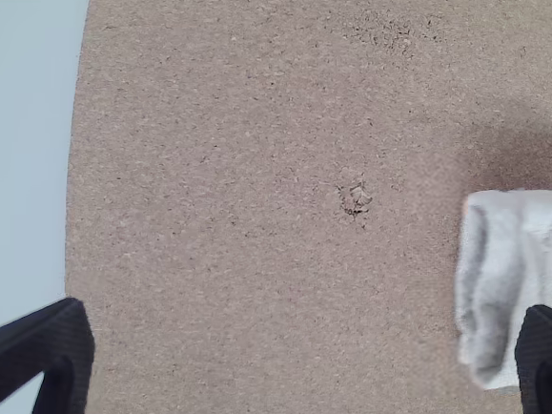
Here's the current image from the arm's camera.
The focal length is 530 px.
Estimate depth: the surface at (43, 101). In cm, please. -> Approx. 20.2 cm.
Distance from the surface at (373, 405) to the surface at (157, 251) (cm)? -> Approx. 11.8 cm.
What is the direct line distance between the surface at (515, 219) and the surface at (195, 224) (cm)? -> Approx. 13.7 cm.
